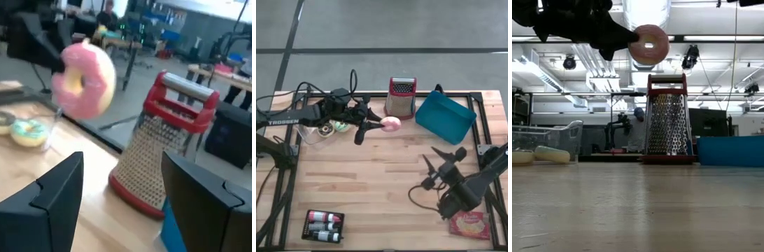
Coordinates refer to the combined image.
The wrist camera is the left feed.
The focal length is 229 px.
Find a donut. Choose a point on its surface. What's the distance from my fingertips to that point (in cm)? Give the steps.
Where the fingertips would meet: at (129, 163), depth ≈ 10.9 cm
Donut: at (85, 79), depth ≈ 24.2 cm
Ahead = object depth - fingertip depth = 24.2 - 10.9 = 13.3 cm
Right of the fingertips ≈ -3.3 cm
Down from the fingertips ≈ -6.7 cm
Total distance = √(ahead² + right² + down²) = √(13.3² + (-3.3)² + (-6.7)²) = 15.3 cm
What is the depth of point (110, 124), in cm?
275.3
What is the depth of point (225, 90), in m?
3.719
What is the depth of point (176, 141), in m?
0.386
